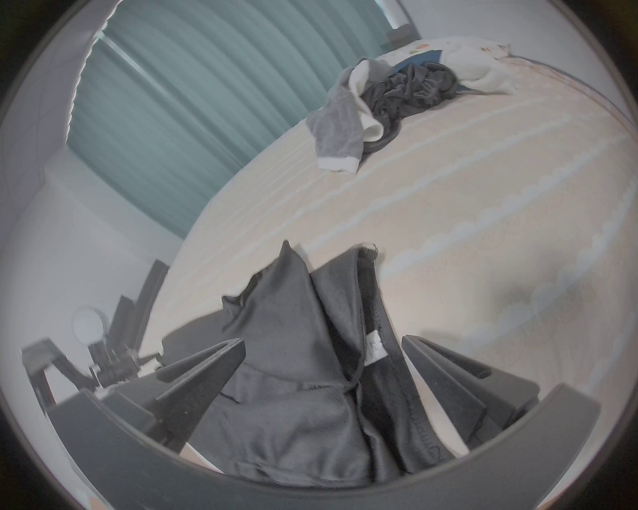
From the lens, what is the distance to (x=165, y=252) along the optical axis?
75.73 inches

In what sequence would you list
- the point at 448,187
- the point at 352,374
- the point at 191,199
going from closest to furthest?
the point at 352,374, the point at 448,187, the point at 191,199

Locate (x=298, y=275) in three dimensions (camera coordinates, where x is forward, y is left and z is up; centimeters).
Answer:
(18.7, 2.2, -2.2)

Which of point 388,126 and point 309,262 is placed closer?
point 309,262

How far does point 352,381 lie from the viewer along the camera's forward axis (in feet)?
0.342

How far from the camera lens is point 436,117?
0.689ft

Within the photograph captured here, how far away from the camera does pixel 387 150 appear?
23.3 centimetres

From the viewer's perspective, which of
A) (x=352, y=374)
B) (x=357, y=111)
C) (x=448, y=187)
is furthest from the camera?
(x=357, y=111)

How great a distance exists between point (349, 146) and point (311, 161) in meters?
0.150

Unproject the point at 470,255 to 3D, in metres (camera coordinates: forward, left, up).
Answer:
(0.106, -0.116, 0.000)

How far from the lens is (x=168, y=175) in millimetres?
1396

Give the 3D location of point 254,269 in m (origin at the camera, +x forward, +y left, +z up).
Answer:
(0.269, 0.105, -0.022)

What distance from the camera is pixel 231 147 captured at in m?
1.314

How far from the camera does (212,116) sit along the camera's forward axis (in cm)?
105.2

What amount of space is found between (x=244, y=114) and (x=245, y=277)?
152.5 centimetres

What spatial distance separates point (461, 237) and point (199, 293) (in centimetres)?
49.7

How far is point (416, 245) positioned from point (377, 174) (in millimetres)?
127

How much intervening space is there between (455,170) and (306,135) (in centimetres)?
56.5

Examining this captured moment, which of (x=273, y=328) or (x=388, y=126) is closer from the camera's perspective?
(x=273, y=328)

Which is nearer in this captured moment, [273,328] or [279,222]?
[273,328]

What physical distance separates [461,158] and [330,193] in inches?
7.21

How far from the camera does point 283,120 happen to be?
3.871 ft

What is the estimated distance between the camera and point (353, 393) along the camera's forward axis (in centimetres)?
10.3
